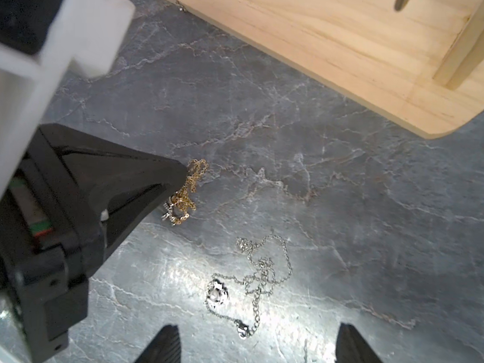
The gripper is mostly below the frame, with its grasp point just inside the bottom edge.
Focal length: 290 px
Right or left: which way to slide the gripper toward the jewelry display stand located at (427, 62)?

Right.

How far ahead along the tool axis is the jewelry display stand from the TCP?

0.095 m.

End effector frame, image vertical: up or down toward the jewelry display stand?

Up.

